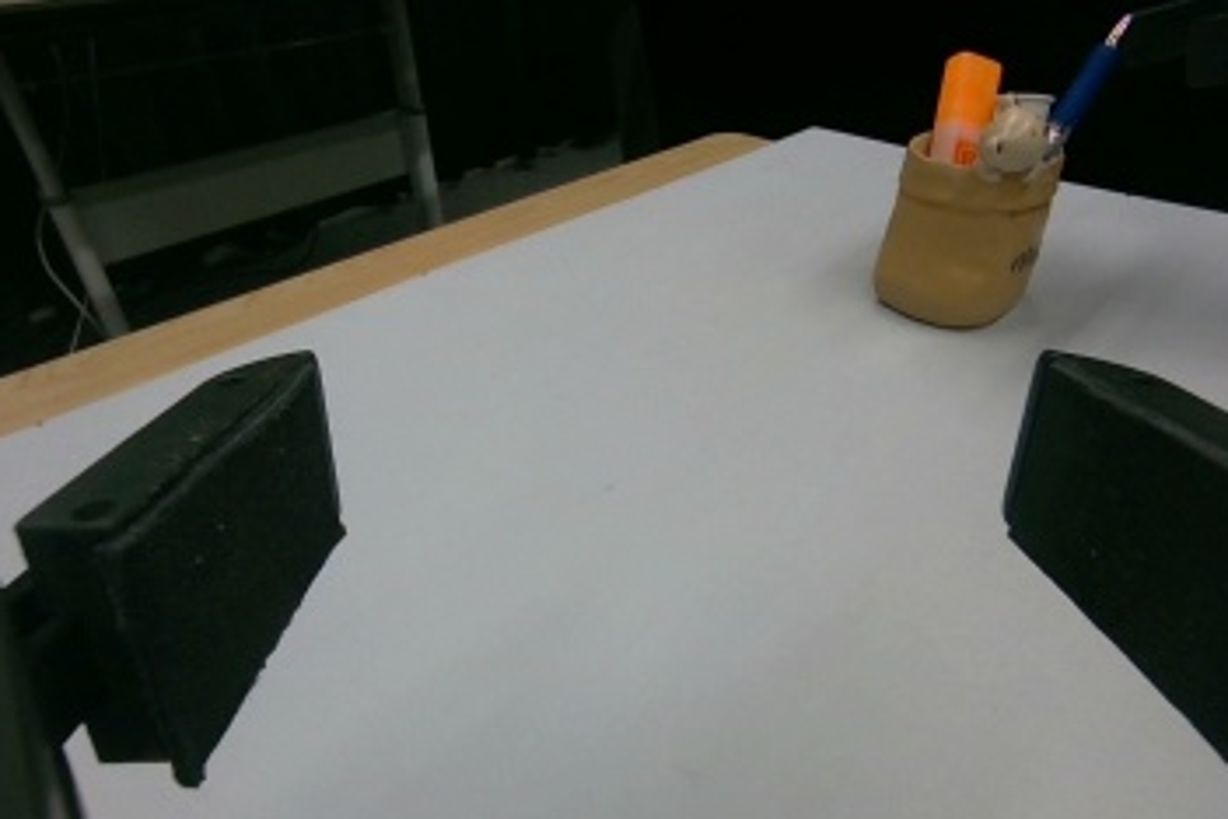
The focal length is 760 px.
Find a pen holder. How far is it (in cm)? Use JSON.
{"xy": [967, 218], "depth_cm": 34.8}
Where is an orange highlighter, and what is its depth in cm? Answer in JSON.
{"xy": [974, 75], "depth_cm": 37.1}
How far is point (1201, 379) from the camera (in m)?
0.336
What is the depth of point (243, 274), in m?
1.974
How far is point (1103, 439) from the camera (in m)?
0.081
